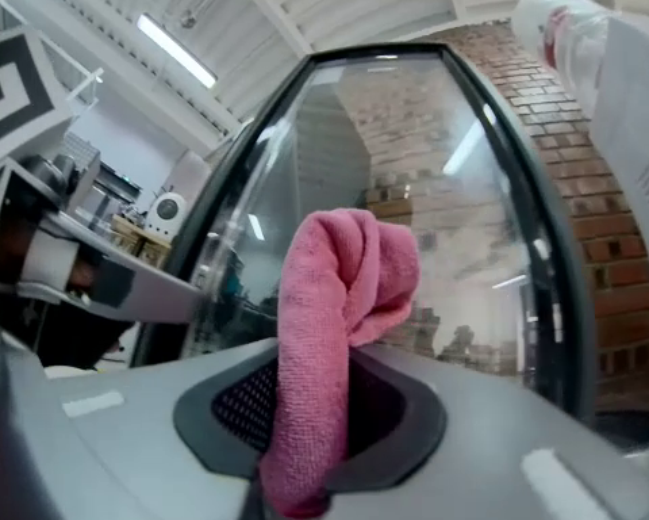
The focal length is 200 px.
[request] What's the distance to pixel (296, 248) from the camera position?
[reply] Estimated at 95mm.
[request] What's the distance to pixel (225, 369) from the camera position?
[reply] Estimated at 66mm.
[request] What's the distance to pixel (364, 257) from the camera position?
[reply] Estimated at 98mm.
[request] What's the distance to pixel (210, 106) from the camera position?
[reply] Estimated at 2324mm.
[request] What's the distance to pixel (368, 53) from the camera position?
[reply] Estimated at 325mm.
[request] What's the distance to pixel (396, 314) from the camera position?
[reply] Estimated at 109mm.
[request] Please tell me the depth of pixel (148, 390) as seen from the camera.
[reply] Somewhere near 43mm.
